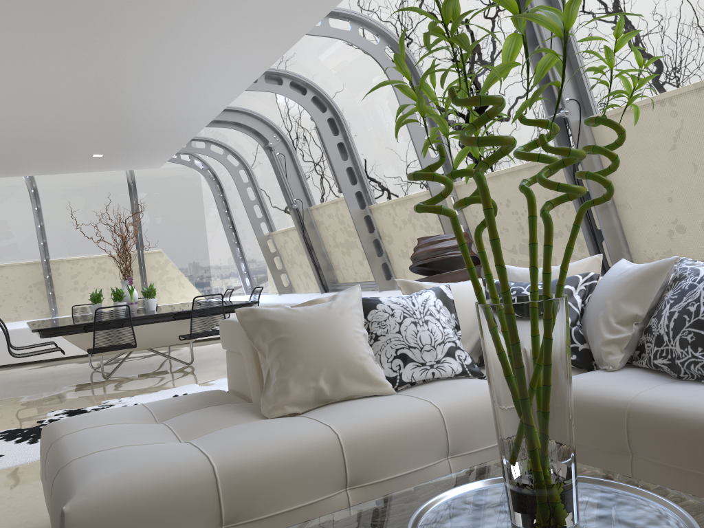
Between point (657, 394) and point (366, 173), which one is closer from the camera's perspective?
point (657, 394)

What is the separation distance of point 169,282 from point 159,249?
0.63 meters

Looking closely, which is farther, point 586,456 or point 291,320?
point 291,320

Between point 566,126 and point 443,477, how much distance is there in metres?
3.22

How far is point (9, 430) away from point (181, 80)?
3.34m

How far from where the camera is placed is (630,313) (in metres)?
2.64

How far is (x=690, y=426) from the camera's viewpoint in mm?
2012

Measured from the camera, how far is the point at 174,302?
11.3m

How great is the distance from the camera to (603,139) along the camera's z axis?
4.25m

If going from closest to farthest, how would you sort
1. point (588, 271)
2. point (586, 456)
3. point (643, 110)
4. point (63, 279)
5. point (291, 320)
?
1. point (586, 456)
2. point (291, 320)
3. point (588, 271)
4. point (643, 110)
5. point (63, 279)

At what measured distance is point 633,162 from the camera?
413cm

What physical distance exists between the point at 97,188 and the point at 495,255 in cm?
1033

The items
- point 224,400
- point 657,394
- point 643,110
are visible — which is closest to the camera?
point 657,394

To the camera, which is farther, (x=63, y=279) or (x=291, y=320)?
(x=63, y=279)

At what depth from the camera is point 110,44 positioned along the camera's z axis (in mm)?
4566

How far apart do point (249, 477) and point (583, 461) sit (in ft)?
4.30

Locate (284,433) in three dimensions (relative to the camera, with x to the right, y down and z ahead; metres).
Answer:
(-0.24, 0.61, 2.20)

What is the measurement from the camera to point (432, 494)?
1.63 m

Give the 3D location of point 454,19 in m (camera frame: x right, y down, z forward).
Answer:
(0.23, -0.54, 1.34)

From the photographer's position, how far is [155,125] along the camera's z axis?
6.98 meters

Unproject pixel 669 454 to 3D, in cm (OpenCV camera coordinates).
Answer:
(108, 65, 207)

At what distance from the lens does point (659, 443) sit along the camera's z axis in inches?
82.9

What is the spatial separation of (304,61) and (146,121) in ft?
6.28
